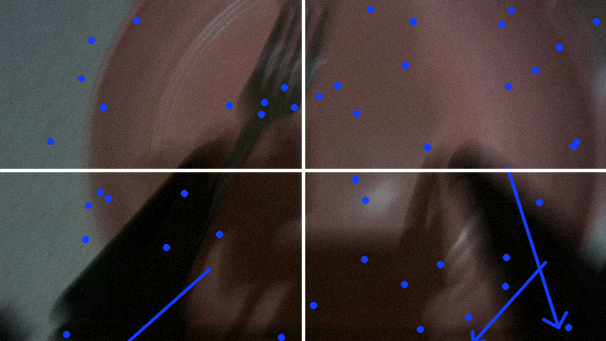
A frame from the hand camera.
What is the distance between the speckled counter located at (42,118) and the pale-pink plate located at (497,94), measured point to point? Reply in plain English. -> distance from the speckled counter located at (42,118) to the pale-pink plate located at (497,94) is roughly 20.0 centimetres
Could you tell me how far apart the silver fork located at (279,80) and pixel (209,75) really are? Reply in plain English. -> Going straight from the silver fork located at (279,80) to pixel (209,75) covers 3.0 centimetres.
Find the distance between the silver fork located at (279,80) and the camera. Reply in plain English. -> From the viewpoint of this photo, the silver fork located at (279,80) is 13.4 centimetres away.
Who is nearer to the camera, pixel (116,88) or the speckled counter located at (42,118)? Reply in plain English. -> In this photo, of pixel (116,88) and the speckled counter located at (42,118), the one closer to the camera is pixel (116,88).
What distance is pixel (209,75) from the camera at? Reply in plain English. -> Pixel (209,75) appears at a camera distance of 13.2 centimetres.
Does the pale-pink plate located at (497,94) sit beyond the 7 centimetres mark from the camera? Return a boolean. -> True
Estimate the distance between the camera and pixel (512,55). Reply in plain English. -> From the viewpoint of this photo, pixel (512,55) is 11.9 centimetres away.
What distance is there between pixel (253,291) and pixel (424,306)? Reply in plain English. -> Pixel (424,306) lies at a distance from pixel (253,291) of about 7.1 centimetres.
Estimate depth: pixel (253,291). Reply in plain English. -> The depth at pixel (253,291) is 13.0 centimetres.
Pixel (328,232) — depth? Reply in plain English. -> Measured from the camera, pixel (328,232) is 13.1 centimetres away.
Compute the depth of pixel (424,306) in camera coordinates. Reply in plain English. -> The depth at pixel (424,306) is 12.7 centimetres.
